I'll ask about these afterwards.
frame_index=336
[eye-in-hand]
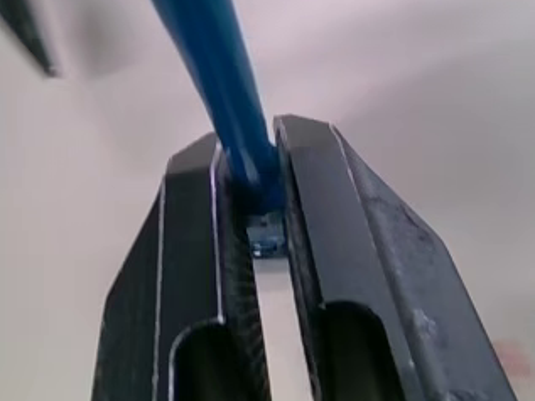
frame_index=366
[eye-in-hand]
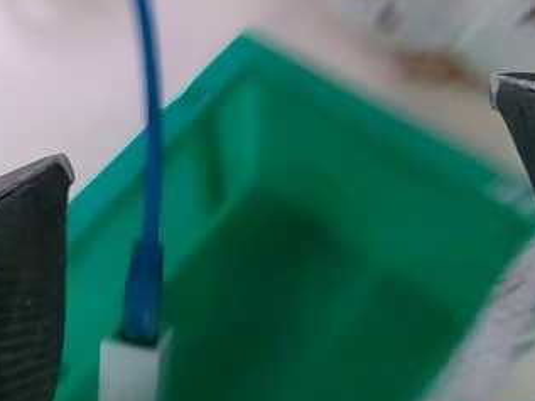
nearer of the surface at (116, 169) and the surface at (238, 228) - The surface at (116, 169).
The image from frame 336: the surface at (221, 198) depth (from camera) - 8.1 cm.
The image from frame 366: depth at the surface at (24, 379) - 7.8 cm.
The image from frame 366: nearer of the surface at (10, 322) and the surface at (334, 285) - The surface at (10, 322).
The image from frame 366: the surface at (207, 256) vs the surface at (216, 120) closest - The surface at (216, 120).
